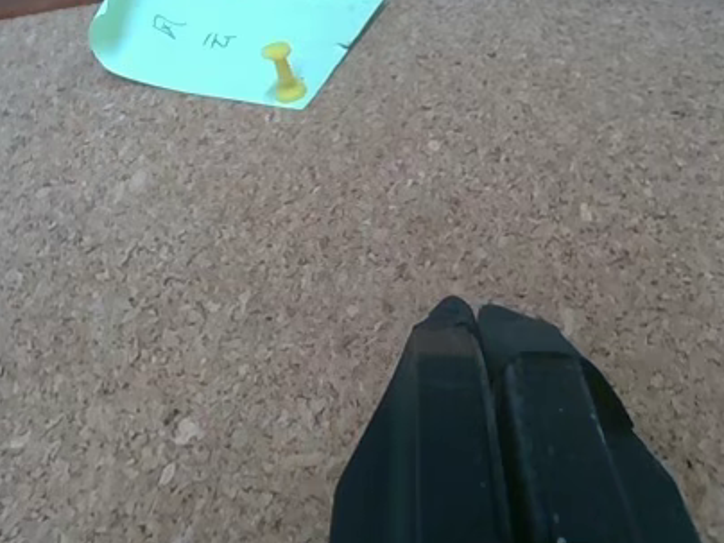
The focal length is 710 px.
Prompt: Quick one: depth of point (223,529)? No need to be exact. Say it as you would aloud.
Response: Ten centimetres

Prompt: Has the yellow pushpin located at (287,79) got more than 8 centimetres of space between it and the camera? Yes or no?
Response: Yes

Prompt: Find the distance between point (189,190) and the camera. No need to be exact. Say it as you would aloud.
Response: Fifteen centimetres

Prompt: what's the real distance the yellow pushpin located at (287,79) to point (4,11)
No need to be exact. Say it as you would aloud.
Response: Eleven centimetres

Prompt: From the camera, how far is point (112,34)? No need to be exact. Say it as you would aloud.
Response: Twenty centimetres

